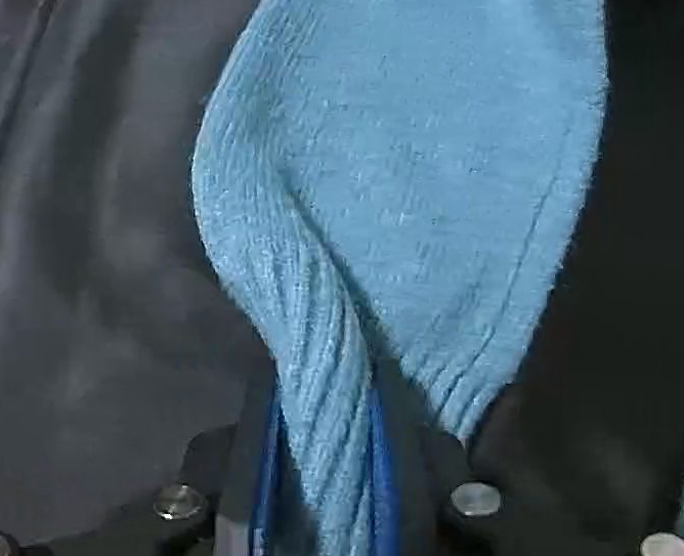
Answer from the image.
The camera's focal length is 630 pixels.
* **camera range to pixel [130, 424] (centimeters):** 13.0
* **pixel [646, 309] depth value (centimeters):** 15.1
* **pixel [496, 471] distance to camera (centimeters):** 13.3
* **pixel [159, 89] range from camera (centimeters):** 15.9
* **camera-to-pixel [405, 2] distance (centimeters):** 16.6
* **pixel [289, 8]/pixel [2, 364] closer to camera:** pixel [2, 364]
